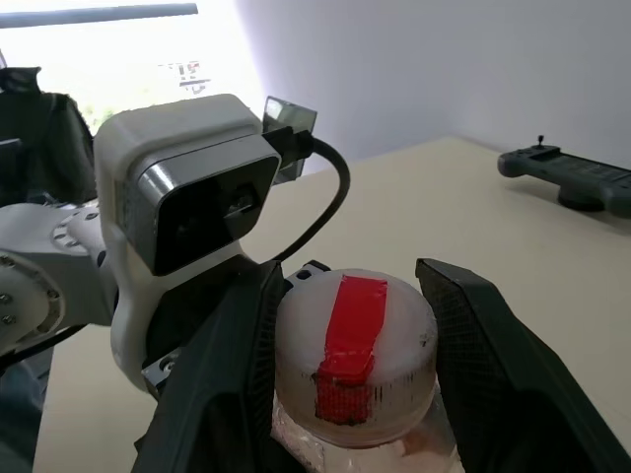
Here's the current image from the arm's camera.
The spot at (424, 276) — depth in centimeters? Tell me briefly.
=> Seen from the camera, the spot at (424, 276) lies at a depth of 9.5 centimeters.
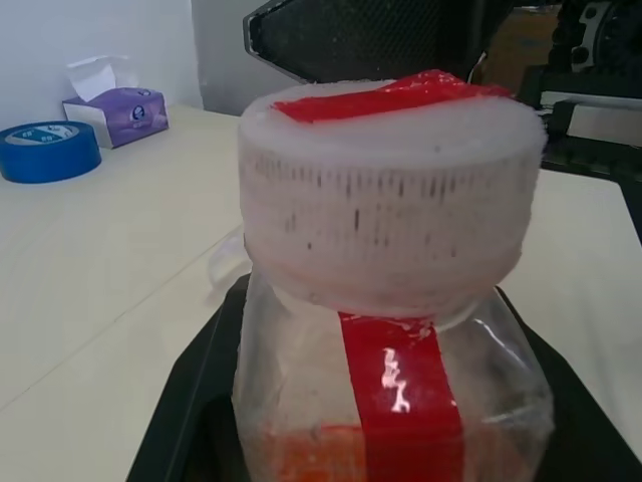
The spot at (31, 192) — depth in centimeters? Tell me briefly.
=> Seen from the camera, the spot at (31, 192) lies at a depth of 47.7 centimeters.
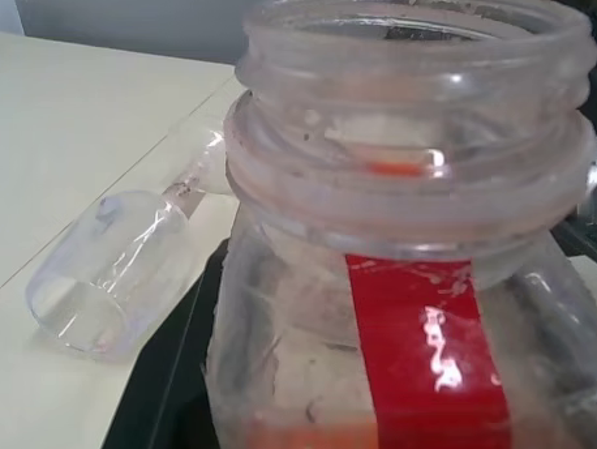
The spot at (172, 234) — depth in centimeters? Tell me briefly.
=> Seen from the camera, the spot at (172, 234) lies at a depth of 33.1 centimeters.
